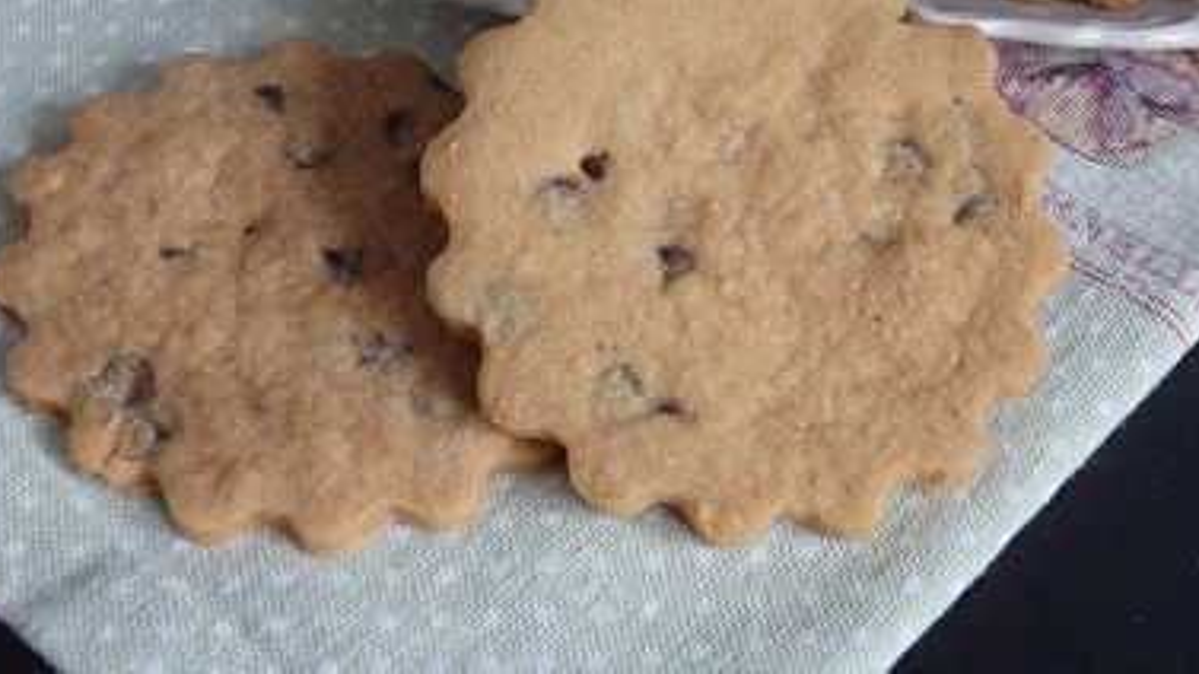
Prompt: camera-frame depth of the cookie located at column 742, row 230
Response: 36.9 centimeters.

